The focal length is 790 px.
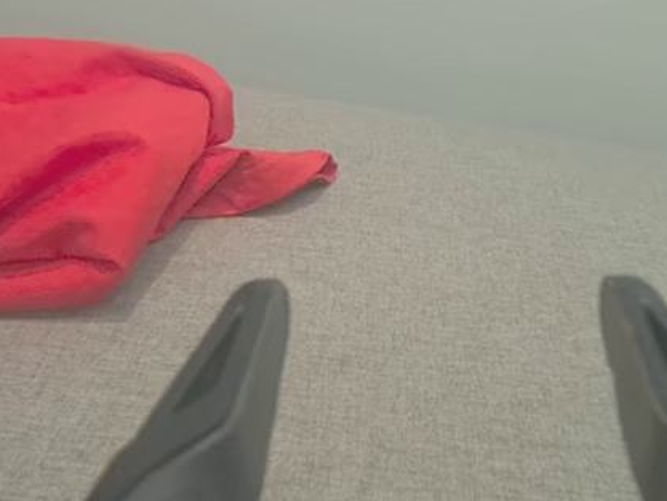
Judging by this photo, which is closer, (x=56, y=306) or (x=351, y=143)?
(x=56, y=306)

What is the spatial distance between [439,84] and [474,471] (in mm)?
572

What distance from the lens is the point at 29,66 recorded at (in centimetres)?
33.0

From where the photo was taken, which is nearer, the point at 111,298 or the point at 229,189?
the point at 111,298

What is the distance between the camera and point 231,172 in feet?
1.08

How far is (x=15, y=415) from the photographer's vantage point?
24.5 centimetres

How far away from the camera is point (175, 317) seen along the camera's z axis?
0.28 m

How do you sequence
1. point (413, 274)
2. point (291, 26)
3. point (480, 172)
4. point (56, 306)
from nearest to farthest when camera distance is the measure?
point (56, 306)
point (413, 274)
point (480, 172)
point (291, 26)

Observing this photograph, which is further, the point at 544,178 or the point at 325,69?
the point at 325,69

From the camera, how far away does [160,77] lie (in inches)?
13.44

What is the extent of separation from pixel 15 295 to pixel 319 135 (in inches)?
7.85

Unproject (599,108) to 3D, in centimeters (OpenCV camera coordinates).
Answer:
(26.3, -14.0, 75.7)

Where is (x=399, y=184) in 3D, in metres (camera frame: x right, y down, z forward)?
(0.031, -0.031, 0.380)

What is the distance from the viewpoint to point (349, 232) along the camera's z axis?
33.7 cm

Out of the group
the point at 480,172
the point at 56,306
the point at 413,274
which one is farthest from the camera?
the point at 480,172

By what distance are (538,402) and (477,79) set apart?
541 mm

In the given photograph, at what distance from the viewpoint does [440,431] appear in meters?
0.25

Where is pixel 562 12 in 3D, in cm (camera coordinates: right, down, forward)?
(21.1, -22.1, 70.8)

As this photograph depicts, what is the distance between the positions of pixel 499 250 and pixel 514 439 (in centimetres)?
10.7

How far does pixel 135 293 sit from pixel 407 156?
0.568 ft

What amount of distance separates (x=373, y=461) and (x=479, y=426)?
3.7 centimetres

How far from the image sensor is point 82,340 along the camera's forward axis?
10.69 inches

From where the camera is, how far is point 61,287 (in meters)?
0.27
